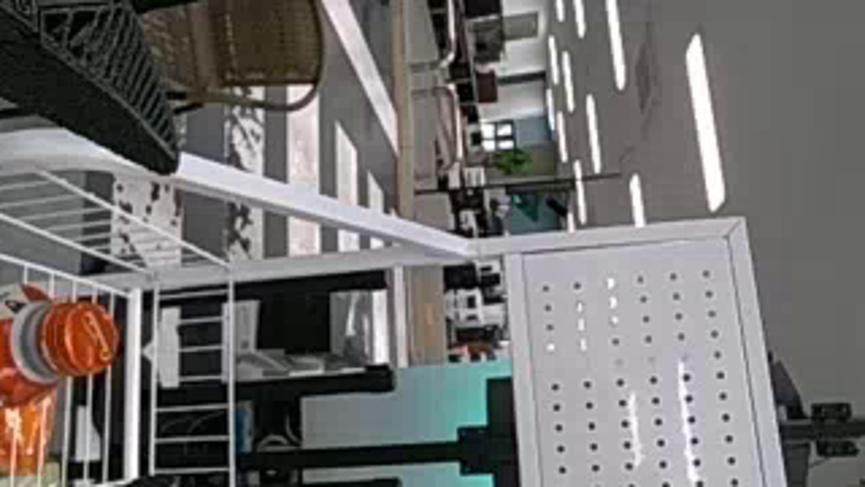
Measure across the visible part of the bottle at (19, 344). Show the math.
Physical size ~ 6.1 cm
Endpoints: (16, 285), (23, 404)
Size in pixels = sqrt((23 - 16)**2 + (404 - 285)**2) = 119 px
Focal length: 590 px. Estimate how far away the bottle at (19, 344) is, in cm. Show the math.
Depth = focal length * physical size / size in pixels = 590 * 6.1 / 119 = 30.2 cm
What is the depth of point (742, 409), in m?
0.436
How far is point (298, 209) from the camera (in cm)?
36.6
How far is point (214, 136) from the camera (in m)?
2.529
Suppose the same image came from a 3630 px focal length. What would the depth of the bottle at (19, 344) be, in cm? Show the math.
Depth = focal length * physical size / size in pixels = 3630 * 6.1 / 119 = 186.1 cm
